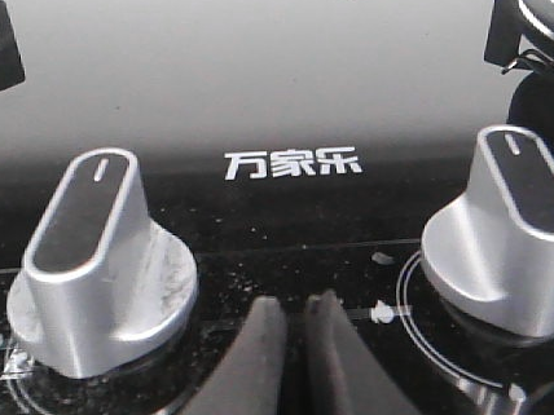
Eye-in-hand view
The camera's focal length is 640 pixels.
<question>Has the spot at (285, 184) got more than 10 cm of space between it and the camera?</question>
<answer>Yes.</answer>
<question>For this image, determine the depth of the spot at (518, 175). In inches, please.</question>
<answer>~5.7 in.</answer>
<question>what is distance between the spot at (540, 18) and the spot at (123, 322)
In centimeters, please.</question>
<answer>~24.7 cm.</answer>
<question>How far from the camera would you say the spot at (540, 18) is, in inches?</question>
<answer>~11.6 in.</answer>
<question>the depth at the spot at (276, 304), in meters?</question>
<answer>~0.110 m.</answer>
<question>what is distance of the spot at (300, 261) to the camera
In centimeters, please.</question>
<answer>~18.3 cm.</answer>
